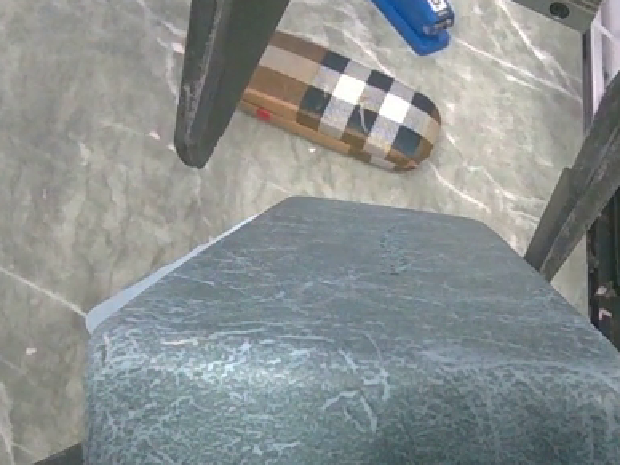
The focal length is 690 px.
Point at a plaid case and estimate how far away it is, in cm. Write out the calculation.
Pixel: (317, 95)
Edge pixels: (329, 145), (363, 66)
Apparent size = √((363 - 329)² + (145 - 66)²) = 86 px
Actual size ≈ 6.0 cm
Distance from the camera = focal length · actual size / apparent size = 690 · 6.0 / 86 = 48.1 cm
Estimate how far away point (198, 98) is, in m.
0.16
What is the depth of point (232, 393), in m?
0.08
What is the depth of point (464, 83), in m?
0.55
